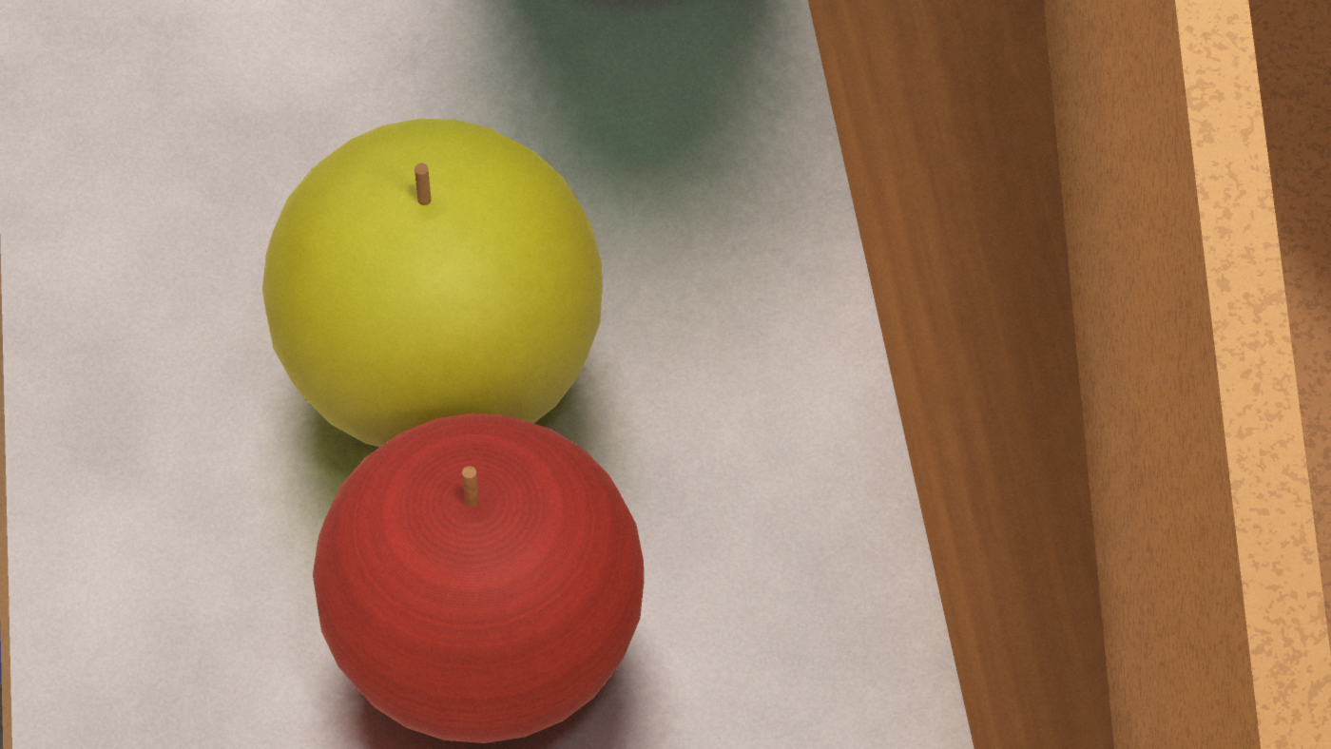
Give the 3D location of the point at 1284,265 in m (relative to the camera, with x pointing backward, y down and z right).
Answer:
(-0.854, -0.022, 0.123)

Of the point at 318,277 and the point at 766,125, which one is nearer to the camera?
the point at 318,277

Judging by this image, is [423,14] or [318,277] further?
[423,14]

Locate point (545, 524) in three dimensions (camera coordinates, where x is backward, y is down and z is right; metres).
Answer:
(-0.766, 0.027, -0.021)

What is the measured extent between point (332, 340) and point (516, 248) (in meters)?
0.04

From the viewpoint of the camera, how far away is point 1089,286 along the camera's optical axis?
2.688ft

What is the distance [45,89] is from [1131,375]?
9.92 inches

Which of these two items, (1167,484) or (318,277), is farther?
(318,277)

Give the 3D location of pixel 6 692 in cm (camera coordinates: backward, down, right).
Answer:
(-81.1, 6.0, -12.4)

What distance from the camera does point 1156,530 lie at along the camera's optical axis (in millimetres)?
726

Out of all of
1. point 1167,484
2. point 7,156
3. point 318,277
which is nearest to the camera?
point 1167,484

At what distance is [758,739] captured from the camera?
803mm

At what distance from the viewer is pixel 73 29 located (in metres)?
0.89

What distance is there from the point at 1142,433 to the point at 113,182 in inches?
9.36

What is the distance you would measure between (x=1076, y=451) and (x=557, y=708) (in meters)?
0.12

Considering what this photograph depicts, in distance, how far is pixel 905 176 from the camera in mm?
870

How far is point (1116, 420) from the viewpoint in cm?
78.1

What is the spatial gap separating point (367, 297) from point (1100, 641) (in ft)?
0.50

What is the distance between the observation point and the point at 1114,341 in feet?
2.56

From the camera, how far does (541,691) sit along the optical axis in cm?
77.1

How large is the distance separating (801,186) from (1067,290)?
0.06 metres

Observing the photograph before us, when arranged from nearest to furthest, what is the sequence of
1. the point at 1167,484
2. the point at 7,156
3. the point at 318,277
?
the point at 1167,484
the point at 318,277
the point at 7,156

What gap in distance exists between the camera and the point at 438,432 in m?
0.78
